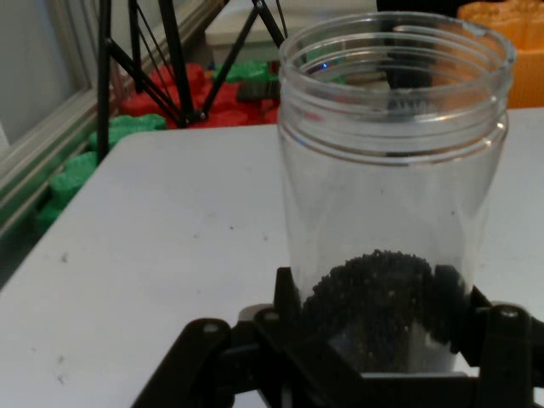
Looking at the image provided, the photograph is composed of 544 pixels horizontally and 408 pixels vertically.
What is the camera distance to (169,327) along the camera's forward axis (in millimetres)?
399

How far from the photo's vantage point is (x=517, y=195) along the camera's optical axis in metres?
0.511

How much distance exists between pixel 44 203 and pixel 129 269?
15.58 inches

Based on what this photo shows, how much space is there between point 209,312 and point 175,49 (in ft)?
1.807

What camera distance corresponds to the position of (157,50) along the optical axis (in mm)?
1239

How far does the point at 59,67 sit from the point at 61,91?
0.148ft

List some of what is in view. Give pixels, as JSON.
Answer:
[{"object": "granules", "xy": [382, 294]}, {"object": "jar", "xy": [393, 178]}]

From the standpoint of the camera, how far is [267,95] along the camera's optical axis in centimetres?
95.8

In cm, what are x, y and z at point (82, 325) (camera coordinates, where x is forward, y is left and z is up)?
(41.2, 15.0, -9.7)

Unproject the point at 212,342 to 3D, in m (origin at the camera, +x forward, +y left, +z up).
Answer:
(0.132, 0.015, -0.036)

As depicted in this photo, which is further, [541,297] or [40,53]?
[40,53]

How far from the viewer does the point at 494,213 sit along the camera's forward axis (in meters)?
0.488

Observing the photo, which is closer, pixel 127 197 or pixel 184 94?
pixel 127 197

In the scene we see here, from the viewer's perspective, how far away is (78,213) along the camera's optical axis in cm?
56.7

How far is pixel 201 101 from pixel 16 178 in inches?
15.46

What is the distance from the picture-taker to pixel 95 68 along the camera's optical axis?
3.352 ft

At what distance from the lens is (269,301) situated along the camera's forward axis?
1.355 feet

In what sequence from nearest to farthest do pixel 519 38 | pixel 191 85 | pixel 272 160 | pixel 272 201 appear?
pixel 272 201 → pixel 272 160 → pixel 519 38 → pixel 191 85
